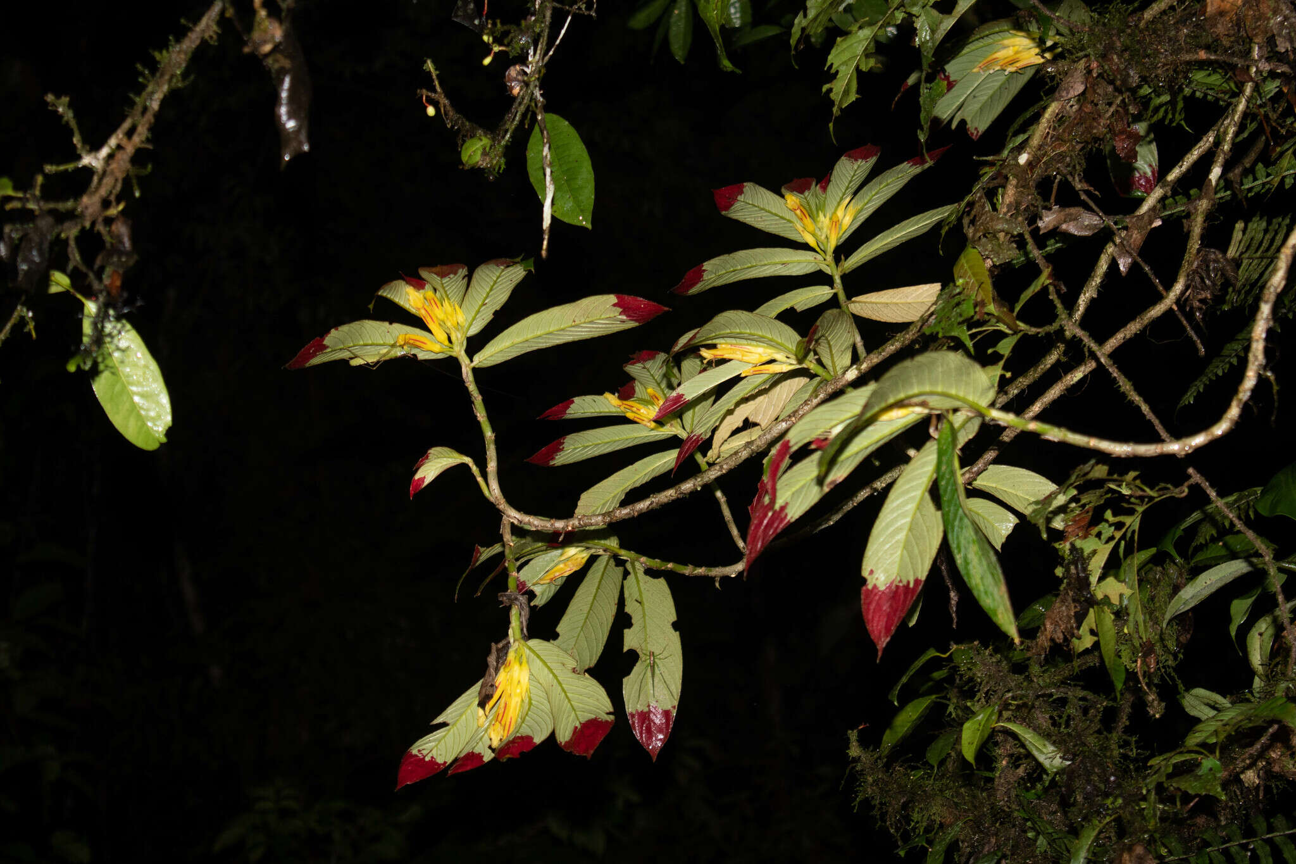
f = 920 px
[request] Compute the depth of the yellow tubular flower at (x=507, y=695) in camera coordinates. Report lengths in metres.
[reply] 0.600
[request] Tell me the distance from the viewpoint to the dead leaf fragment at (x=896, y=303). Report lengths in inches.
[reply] 25.4
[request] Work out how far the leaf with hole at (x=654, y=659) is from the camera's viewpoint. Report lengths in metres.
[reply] 0.681
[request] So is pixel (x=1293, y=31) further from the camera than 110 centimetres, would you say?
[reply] no
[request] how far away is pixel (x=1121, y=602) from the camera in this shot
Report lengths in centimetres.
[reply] 68.1
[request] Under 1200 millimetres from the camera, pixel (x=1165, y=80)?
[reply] yes
